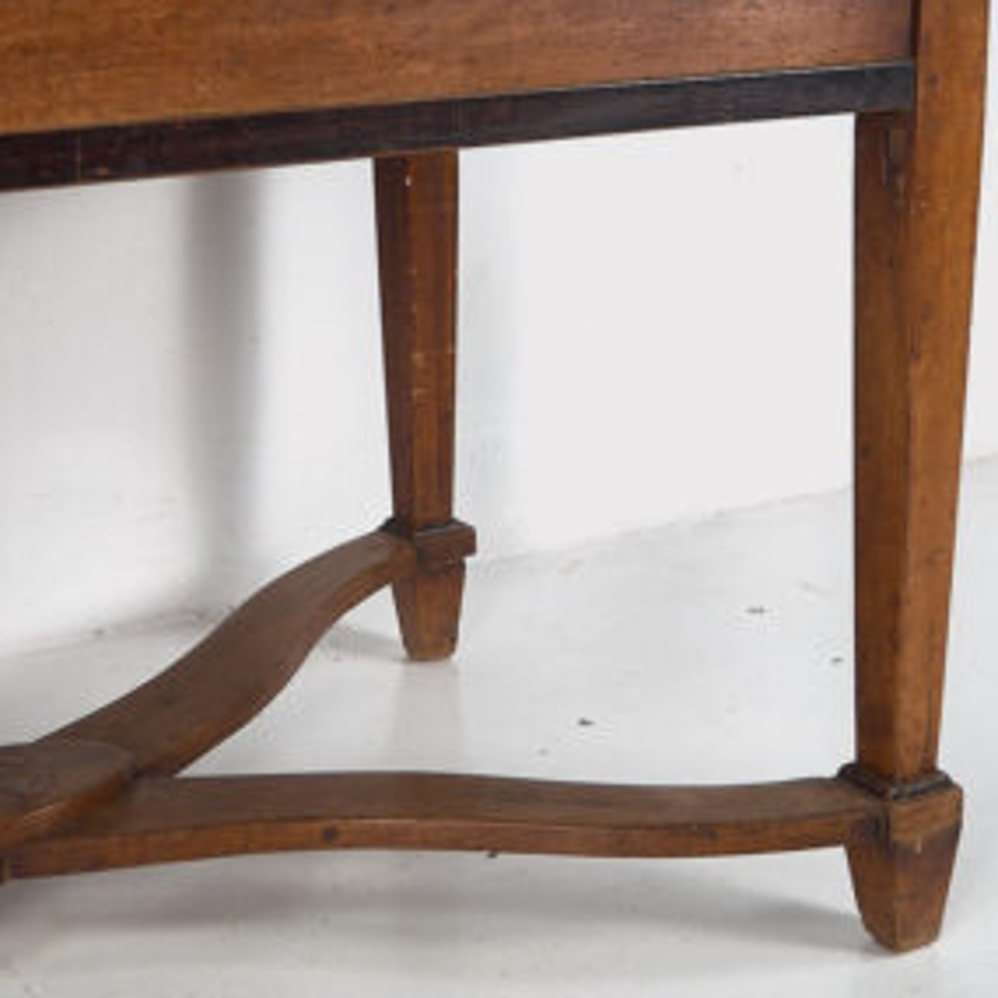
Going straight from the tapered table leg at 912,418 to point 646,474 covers 1.0 meters.
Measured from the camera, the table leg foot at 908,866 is 2.3 meters away.
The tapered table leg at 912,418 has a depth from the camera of 2.3 meters.
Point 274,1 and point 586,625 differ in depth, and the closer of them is point 274,1.
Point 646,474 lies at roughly 3.3 meters from the camera.
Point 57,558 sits 2.9 meters from the camera.
